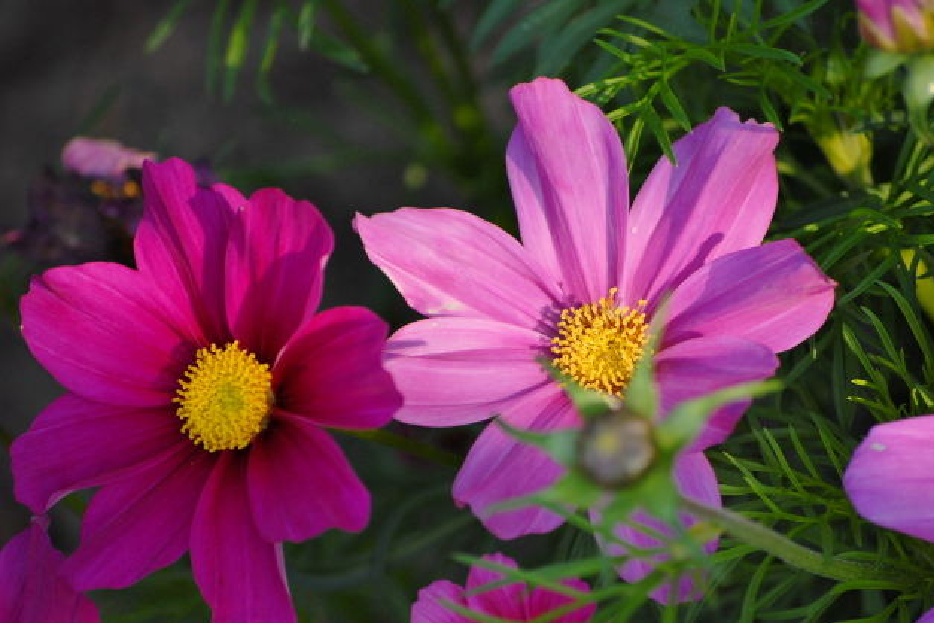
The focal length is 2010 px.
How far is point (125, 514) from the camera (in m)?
0.302
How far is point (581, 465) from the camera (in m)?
0.232
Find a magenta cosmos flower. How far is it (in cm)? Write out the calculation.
Pixel: (593, 292)
Endpoints: (401, 391), (776, 194)
Apparent size = sqrt((776 - 401)^2 + (391 - 194)^2) = 424 px
Actual size: about 6.3 cm
Depth = focal length * actual size / apparent size = 2010 * 6.3 / 424 = 29.9 cm
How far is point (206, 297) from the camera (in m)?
0.312
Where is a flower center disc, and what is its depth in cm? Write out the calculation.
Pixel: (224, 397)
Endpoints: (210, 450), (239, 342)
Apparent size = sqrt((239 - 210)^2 + (450 - 342)^2) = 112 px
Actual size: about 1.7 cm
Depth = focal length * actual size / apparent size = 2010 * 1.7 / 112 = 30.5 cm
